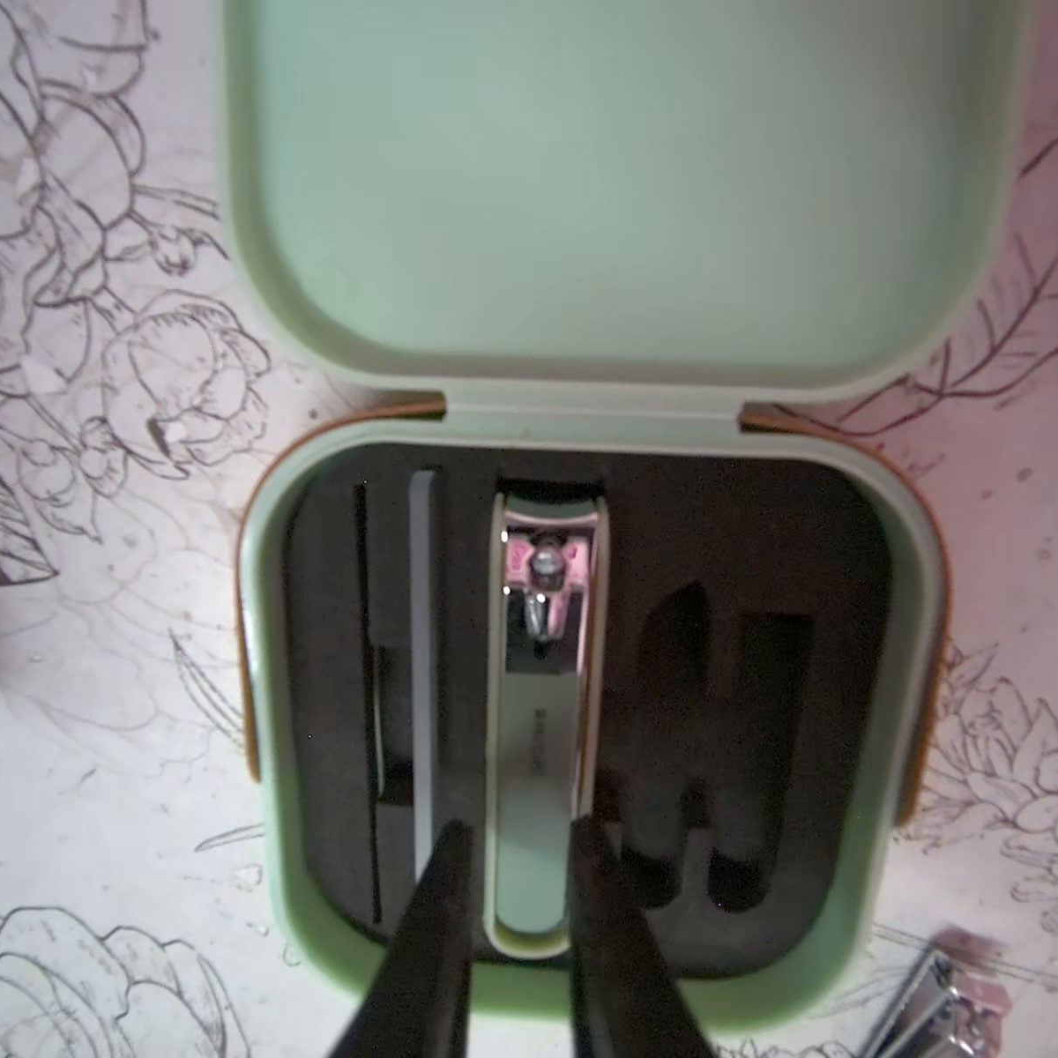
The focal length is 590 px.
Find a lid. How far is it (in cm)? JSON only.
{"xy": [648, 196], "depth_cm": 8.8}
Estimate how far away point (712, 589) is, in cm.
9.8
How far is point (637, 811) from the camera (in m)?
0.110
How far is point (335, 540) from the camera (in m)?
0.097
